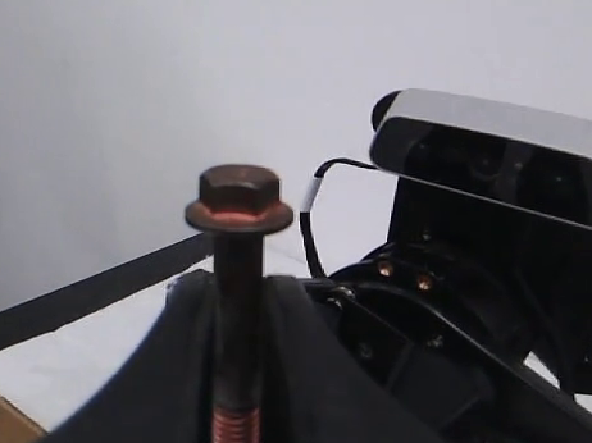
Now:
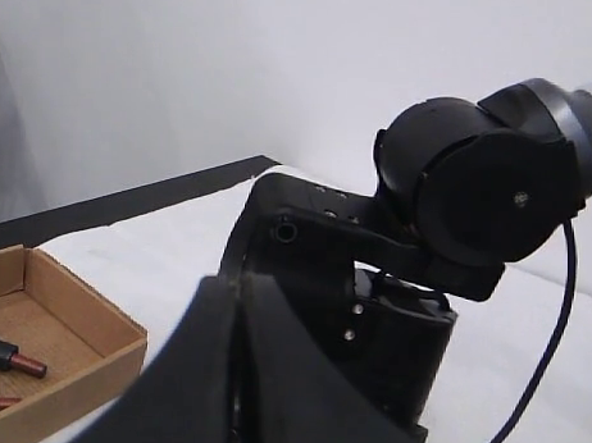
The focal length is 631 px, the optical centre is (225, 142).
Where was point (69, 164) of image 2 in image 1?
[11, 240]
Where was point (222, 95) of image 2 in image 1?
[171, 167]
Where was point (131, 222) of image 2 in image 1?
[78, 324]
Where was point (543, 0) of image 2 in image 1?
[486, 73]
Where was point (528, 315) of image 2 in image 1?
hidden
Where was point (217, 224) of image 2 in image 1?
hidden
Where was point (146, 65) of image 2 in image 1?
[90, 137]
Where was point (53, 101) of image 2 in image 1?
out of view
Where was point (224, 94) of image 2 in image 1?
[173, 165]
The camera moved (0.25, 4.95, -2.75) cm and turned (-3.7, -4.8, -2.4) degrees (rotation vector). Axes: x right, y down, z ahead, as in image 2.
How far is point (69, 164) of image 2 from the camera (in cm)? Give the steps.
Match in image 1: (11, 240)
Lens distortion: small
Without the rotation = (11, 240) rotated by (3.7, 4.8, 2.4) degrees = (67, 189)
Disparity in y = 189 - 164 = 25 px
Pixels from centre = 189 - 142 = 47 px
Depth = (focal length * move down - pixels from centre * move ahead) / disparity = (631 * 4.95 - 47 * (-2.75)) / 25 = (3123.45 - (-129.25)) / 25 = 3252.7 / 25 = 130.1 cm
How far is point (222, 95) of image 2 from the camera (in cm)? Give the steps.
Match in image 1: (171, 167)
Lens distortion: small
Without the rotation = (171, 167) rotated by (3.7, 4.8, 2.4) degrees = (224, 125)
Disparity in y = 125 - 95 = 30 px
Pixels from centre = 125 - 142 = -17 px
Depth = (focal length * move down - pixels from centre * move ahead) / disparity = (631 * 4.95 - (-17) * (-2.75)) / 30 = (3123.45 - 46.75) / 30 = 3076.7 / 30 = 102.6 cm
